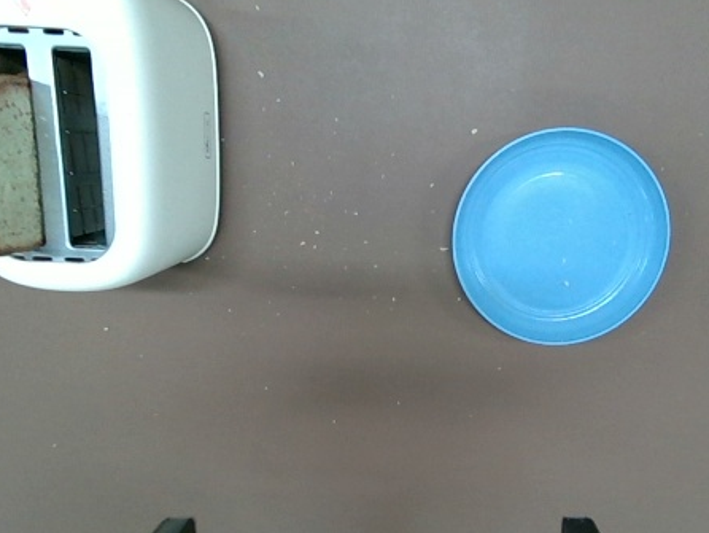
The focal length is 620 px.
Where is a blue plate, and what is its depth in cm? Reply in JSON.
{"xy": [561, 223], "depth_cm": 57.0}
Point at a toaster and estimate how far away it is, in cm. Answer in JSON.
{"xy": [113, 51], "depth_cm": 38.9}
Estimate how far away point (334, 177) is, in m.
0.567
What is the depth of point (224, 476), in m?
0.640
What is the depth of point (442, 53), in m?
0.541
